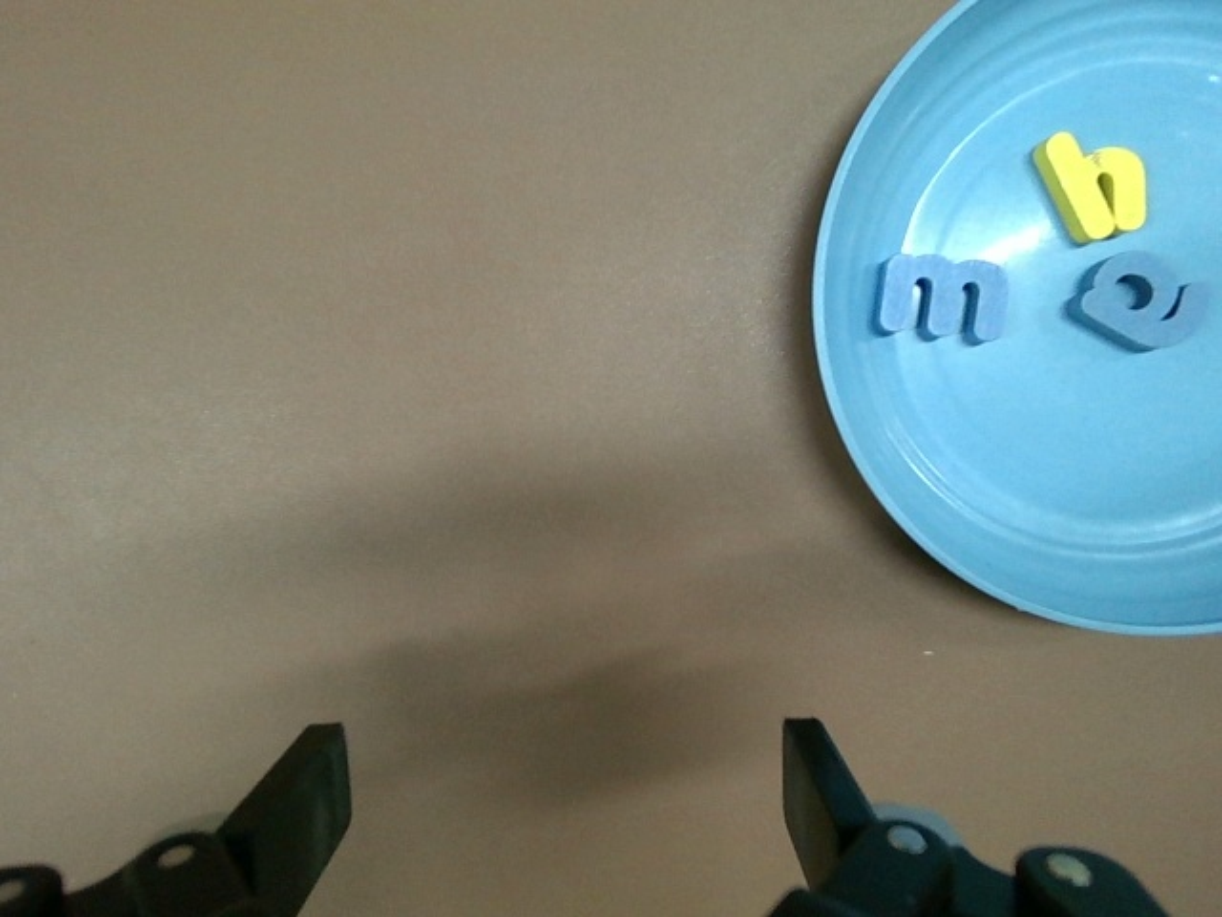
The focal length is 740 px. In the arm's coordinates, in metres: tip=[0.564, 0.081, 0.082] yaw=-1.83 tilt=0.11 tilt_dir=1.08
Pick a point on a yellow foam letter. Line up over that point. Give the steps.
Yellow foam letter: at (1096, 190)
Where the gripper would land: (608, 614)
Error right in the picture ≈ 0.146 m
Error up in the picture ≈ 0.133 m
Picture right, in the arm's axes = (cos(yaw), sin(yaw)) = (cos(-1.83), sin(-1.83)) = (-0.256, -0.967)
Picture up, in the arm's axes = (-sin(yaw), cos(yaw)) = (0.967, -0.256)
Move = error right * picture right + error up * picture up = 0.146 * (-0.256, -0.967) + 0.133 * (0.967, -0.256) = (0.091, -0.175) m
New position = tip + move = (0.564, 0.081) + (0.091, -0.175) = (0.655, -0.094) m
Distance to move = sqrt(0.091^2 + (-0.175)^2) = 0.197 m
Lined up already (within 0.02 m)? 0.197 >= 0.02, so no
